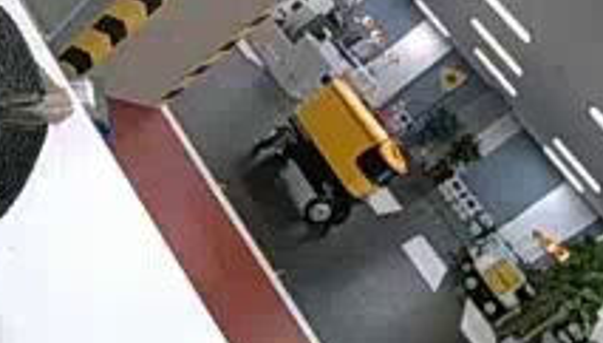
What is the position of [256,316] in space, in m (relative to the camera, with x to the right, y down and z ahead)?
(-0.193, 0.584, 2.578)

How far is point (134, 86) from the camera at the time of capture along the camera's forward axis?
270.2 cm

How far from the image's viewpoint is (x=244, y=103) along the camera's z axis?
4.89m

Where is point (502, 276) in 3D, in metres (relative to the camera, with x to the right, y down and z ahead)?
(2.541, 1.314, 8.263)

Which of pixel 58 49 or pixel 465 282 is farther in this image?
pixel 465 282

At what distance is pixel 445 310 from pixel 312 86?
9.350 feet

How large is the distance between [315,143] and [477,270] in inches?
194.60

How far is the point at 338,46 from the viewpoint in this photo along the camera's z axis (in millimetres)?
9348

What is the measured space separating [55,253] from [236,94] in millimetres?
4490

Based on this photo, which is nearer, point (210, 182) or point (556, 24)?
point (210, 182)

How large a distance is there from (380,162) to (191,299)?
360.1 centimetres

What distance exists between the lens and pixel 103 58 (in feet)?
7.64

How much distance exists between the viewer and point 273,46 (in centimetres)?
702.6

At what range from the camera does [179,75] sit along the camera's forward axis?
9.398 ft

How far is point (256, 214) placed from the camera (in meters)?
3.42

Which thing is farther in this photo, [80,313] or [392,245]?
[392,245]

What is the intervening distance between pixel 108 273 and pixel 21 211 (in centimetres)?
6.9

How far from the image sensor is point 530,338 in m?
8.22

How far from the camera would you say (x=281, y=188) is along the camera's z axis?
13.797 feet

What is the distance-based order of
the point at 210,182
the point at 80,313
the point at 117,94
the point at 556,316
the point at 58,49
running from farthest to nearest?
the point at 556,316 > the point at 210,182 > the point at 117,94 > the point at 58,49 > the point at 80,313

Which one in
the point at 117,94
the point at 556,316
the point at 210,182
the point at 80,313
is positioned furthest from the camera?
the point at 556,316

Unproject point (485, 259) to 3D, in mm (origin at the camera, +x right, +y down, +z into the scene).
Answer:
(2368, 1118, 8381)

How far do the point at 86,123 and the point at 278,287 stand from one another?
2572mm
